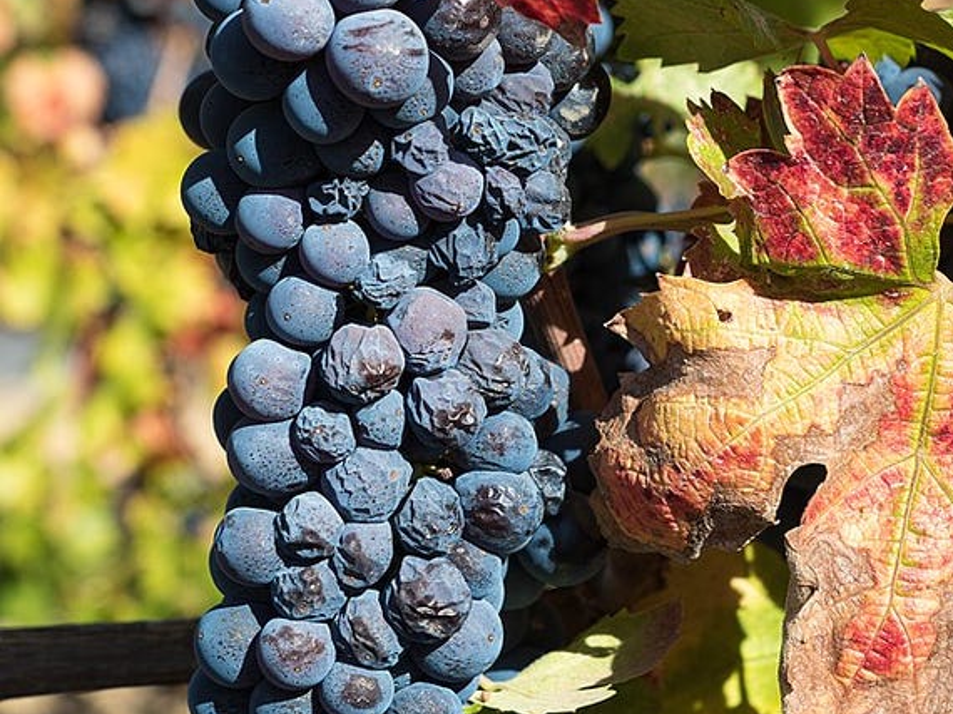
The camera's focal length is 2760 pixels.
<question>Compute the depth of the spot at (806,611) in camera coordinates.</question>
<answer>Around 38.9 cm.</answer>
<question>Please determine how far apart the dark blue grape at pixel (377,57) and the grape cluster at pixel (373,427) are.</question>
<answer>Around 5.5 cm.</answer>
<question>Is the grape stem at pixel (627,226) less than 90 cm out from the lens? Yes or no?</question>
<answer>Yes.</answer>
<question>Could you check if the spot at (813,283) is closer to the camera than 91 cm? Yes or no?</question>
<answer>Yes.</answer>
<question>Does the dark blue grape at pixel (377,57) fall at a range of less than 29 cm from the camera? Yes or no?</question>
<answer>No.</answer>
